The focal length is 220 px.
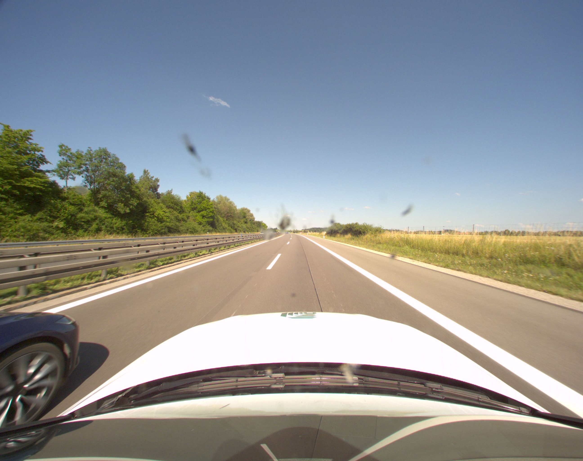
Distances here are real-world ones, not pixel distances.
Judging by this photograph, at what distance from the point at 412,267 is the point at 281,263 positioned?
18.3 ft

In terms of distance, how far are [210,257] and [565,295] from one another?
14072 millimetres

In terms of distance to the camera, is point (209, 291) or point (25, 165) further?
point (25, 165)

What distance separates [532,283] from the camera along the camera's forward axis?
6.02 metres

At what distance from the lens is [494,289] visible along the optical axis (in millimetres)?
5552

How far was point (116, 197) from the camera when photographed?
29131 mm

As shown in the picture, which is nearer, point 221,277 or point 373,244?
point 221,277

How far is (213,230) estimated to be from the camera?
6370 cm

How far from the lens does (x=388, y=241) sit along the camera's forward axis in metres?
20.8

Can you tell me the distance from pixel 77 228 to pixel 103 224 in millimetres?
3394

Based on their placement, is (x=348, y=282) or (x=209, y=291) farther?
(x=348, y=282)

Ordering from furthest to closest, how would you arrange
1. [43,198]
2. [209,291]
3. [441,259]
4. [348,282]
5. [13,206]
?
[43,198], [13,206], [441,259], [348,282], [209,291]

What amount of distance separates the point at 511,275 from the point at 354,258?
246 inches

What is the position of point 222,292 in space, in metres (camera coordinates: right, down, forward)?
(-1.83, 1.56, 5.49)

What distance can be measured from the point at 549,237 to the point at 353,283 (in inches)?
354

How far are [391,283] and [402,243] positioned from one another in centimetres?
1342

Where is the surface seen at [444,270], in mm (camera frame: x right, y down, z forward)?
(5742, 1559, 8419)

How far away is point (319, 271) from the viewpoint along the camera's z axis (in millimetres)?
8256

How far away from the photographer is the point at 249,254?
1488 centimetres

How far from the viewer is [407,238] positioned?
59.9ft

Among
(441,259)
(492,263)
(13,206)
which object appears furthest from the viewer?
(13,206)

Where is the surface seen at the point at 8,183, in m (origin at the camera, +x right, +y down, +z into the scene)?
(-24.97, -3.96, 18.98)

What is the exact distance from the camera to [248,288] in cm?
586
